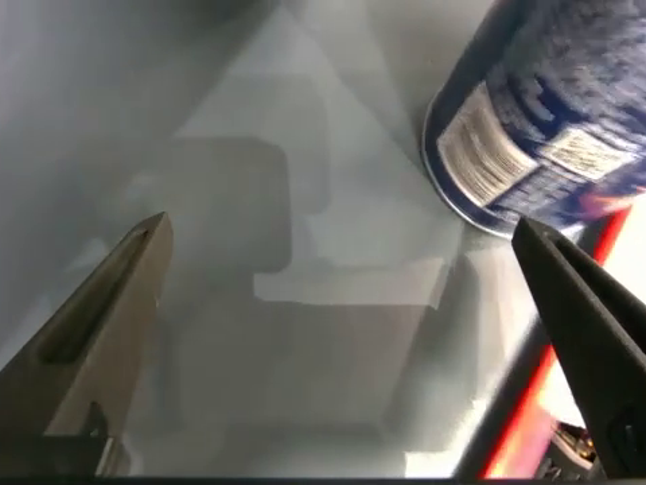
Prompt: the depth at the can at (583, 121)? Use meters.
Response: 0.096

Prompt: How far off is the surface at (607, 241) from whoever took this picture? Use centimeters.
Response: 15.3

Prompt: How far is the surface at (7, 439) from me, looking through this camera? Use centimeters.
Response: 6.2

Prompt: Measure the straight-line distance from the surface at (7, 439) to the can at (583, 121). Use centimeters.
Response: 12.0

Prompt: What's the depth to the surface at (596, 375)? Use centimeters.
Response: 9.1

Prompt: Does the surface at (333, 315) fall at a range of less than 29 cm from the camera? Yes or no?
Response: yes

